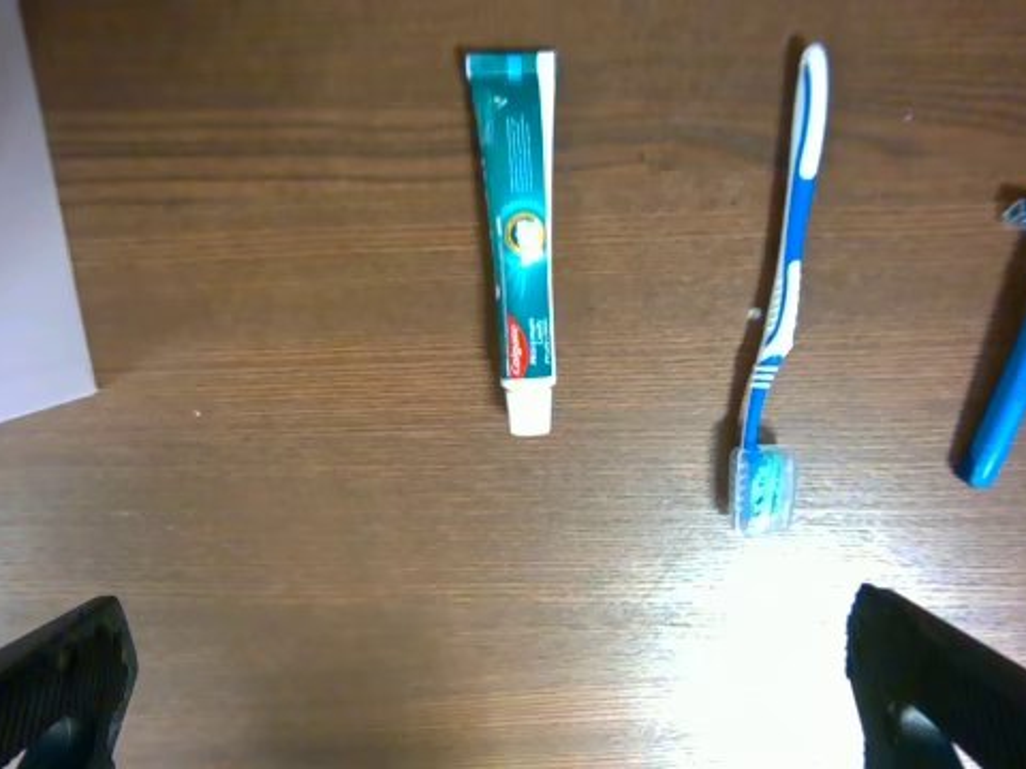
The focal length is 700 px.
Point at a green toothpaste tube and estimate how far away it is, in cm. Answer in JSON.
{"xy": [509, 77], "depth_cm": 26.4}
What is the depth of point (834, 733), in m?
0.31
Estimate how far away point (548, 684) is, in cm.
31.1
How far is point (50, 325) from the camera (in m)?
0.27
